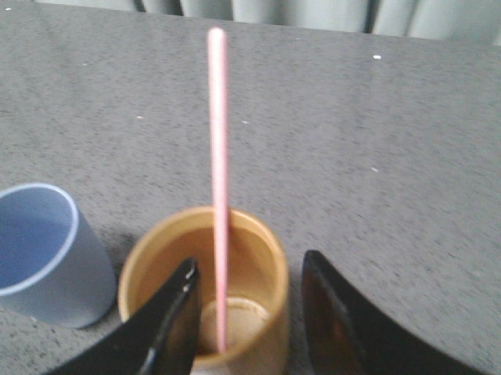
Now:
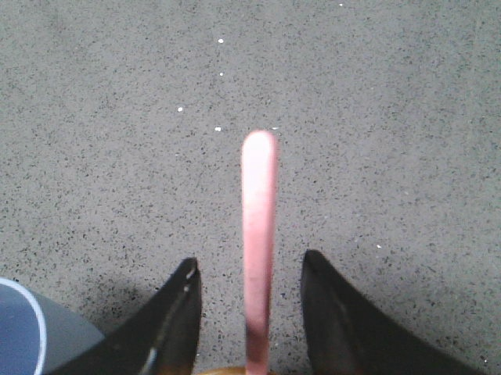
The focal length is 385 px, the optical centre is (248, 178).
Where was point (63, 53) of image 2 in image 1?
[74, 68]
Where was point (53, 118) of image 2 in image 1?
[64, 114]
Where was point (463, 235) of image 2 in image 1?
[382, 192]
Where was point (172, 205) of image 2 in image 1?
[163, 175]
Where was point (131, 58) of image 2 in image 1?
[130, 72]
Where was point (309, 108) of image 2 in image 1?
[272, 108]
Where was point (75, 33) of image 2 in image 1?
[84, 54]
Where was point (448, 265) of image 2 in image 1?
[371, 211]
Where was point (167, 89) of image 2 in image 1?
[159, 94]
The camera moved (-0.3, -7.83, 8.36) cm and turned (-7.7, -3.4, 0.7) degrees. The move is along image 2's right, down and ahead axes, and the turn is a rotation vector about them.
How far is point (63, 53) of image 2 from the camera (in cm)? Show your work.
In image 1: (74, 68)
Lens distortion: small
With the camera's turn undone = (74, 68) rotated by (7.7, 3.4, -0.7) degrees = (92, 15)
Shift in y = 15 − 53 = -38 px
Pixels from centre = 15 − 178 = -163 px
Depth = (focal length × move down − pixels from centre × move ahead) ÷ shift = (385 × (-7.83) − (-163) × 8.36) ÷ (-38) = (-3014.55 − (-1362.68)) ÷ (-38) = -1651.87 ÷ (-38) = 43.5 cm
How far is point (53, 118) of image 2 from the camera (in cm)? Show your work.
In image 1: (64, 114)
Lens distortion: small
With the camera's turn undone = (64, 114) rotated by (7.7, 3.4, -0.7) degrees = (85, 64)
Shift in y = 64 − 118 = -54 px
Pixels from centre = 64 − 178 = -114 px
Depth = (focal length × move down − pixels from centre × move ahead) ÷ shift = (385 × (-7.83) − (-114) × 8.36) ÷ (-54) = (-3014.55 − (-953.04)) ÷ (-54) = -2061.51 ÷ (-54) = 38.2 cm
